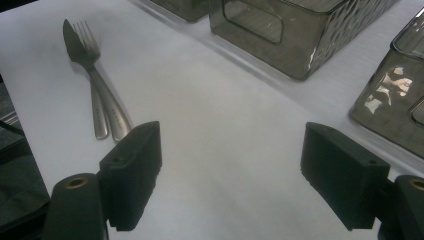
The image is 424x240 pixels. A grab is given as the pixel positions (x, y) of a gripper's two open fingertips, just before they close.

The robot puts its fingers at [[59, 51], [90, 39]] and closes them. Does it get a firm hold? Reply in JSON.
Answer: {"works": true}

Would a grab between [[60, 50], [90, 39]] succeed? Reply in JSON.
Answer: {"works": true}

